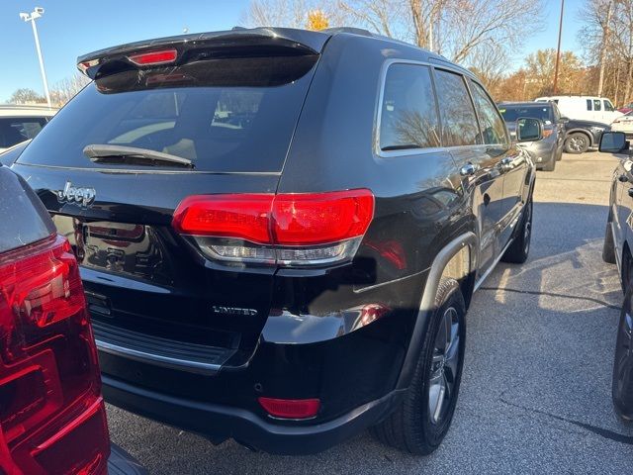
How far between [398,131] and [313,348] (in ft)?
3.45

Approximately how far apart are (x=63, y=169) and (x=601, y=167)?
46.9 feet

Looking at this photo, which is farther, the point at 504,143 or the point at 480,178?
the point at 504,143

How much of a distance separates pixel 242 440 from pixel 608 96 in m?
44.0

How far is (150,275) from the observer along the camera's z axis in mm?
1825

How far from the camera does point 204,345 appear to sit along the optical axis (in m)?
1.79

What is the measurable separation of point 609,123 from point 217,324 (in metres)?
22.2

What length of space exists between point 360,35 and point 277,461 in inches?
79.4

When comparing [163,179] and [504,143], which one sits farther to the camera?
[504,143]

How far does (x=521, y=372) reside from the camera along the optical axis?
3129 millimetres

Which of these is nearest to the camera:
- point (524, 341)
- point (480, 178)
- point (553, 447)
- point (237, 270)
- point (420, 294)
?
point (237, 270)

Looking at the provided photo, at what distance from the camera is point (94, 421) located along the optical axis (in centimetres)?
129

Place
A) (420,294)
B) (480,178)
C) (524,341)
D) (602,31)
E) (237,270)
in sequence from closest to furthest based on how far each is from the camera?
(237,270)
(420,294)
(480,178)
(524,341)
(602,31)

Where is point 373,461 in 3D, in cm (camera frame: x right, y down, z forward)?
(27, 106, 236)

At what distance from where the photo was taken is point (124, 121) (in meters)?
2.24

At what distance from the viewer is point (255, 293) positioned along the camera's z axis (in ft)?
5.47

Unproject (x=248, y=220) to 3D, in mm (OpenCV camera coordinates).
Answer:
(-224, -57, 1643)

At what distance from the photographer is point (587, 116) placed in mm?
20234

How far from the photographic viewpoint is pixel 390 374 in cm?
192

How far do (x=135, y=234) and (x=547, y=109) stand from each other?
13192mm

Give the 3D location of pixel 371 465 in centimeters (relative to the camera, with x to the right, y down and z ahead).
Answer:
(26, 107, 234)

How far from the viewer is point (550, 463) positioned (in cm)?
234
